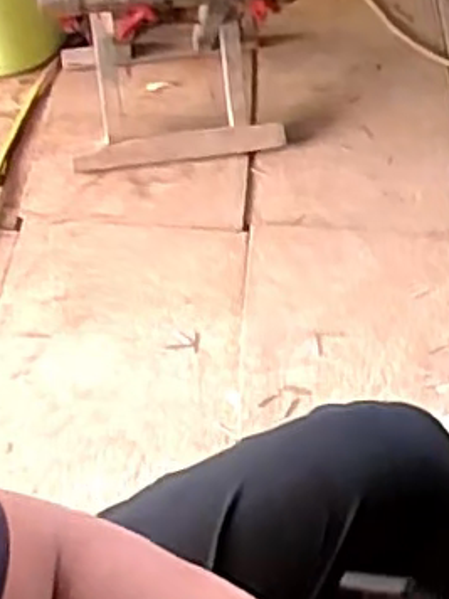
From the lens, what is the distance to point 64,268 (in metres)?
1.215

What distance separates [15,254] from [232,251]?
0.888 ft

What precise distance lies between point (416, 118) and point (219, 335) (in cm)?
45.2

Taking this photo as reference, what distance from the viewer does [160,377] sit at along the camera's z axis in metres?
1.136

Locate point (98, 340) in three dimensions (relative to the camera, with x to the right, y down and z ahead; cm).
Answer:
(-14.6, 4.7, 114.8)

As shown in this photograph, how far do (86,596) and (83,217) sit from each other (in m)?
0.990

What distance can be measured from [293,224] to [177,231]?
0.151m

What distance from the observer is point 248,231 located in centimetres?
125.8

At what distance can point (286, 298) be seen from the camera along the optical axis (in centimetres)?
121.1

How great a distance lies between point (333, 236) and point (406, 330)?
0.165 metres

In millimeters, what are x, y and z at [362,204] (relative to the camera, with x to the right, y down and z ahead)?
(184, -127, 1276)

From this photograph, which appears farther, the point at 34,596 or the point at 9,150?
the point at 9,150

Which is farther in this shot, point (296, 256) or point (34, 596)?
point (296, 256)

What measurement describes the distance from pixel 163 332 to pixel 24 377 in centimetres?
16.6

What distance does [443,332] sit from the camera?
3.786 feet

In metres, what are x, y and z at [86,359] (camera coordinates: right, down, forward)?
(-0.158, 0.068, 1.136)

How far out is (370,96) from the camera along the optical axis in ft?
4.552

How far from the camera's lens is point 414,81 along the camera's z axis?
1409 mm

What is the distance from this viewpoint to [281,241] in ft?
4.095

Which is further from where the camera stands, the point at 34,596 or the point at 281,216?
the point at 281,216

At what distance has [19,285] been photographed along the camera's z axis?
119.6 centimetres
